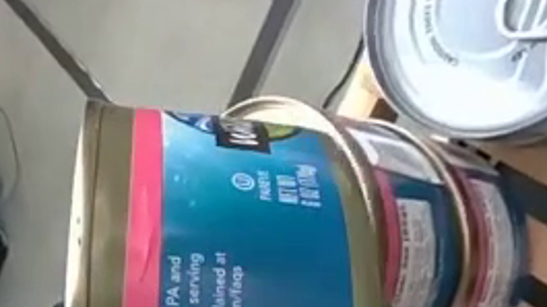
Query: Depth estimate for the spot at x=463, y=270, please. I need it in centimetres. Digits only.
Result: 19.7
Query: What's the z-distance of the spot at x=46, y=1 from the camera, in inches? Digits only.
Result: 109.7
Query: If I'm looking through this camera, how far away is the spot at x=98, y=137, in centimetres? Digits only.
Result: 10.0
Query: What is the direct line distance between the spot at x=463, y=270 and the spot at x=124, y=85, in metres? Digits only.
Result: 2.210
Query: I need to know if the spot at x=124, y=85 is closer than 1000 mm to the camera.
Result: No
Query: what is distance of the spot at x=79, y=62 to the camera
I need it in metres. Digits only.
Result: 2.540
